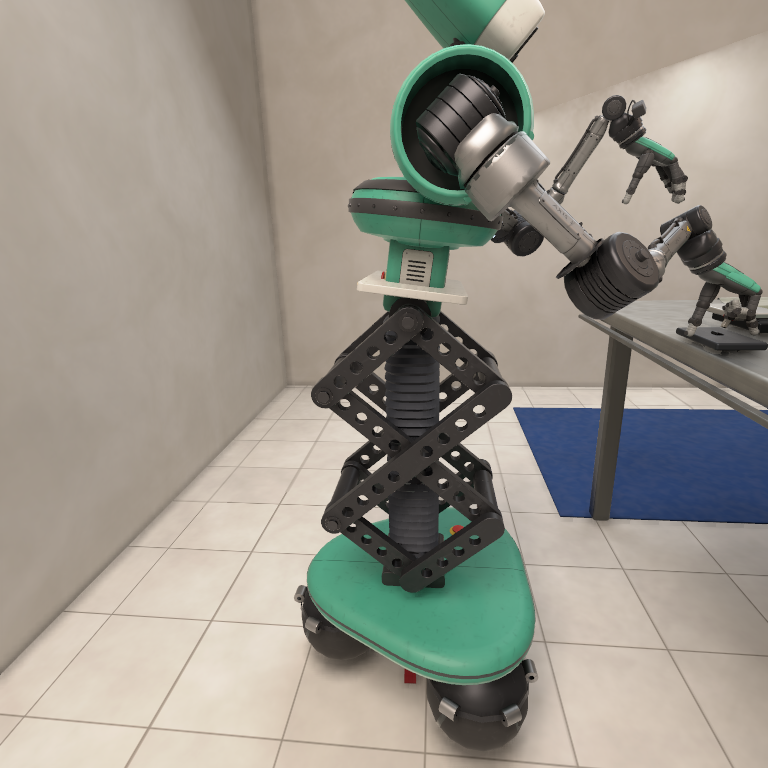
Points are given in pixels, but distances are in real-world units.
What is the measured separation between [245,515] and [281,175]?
216.3 centimetres

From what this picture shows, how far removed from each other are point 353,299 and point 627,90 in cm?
197.4

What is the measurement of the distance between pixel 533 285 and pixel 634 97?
3.737 ft

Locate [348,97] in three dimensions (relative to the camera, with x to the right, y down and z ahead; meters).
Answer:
(-0.211, -1.703, 2.801)

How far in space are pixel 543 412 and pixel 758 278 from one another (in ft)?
5.17

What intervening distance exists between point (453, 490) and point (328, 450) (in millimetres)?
1467

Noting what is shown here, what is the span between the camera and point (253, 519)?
1783 millimetres

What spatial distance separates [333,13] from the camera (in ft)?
8.80

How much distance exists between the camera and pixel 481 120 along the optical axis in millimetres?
595

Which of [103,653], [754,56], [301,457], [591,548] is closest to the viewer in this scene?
[103,653]

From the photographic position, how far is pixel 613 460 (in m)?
1.63

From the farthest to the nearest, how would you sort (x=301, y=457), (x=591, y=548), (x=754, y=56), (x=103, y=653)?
(x=754, y=56) > (x=301, y=457) > (x=591, y=548) > (x=103, y=653)

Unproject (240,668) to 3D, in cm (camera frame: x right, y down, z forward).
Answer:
(-35.5, 70.3, 116.5)

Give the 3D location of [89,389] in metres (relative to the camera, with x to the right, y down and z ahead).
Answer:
(-0.914, 0.017, 1.462)

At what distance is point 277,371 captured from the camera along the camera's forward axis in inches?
125.58

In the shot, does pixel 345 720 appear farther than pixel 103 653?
No

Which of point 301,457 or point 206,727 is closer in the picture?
point 206,727

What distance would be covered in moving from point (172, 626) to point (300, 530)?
1.689ft

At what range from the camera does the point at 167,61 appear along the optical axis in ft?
6.15

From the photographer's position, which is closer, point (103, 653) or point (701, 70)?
point (103, 653)

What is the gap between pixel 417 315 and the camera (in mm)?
816

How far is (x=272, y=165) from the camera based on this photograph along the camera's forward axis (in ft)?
9.72

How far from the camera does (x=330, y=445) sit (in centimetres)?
239.8
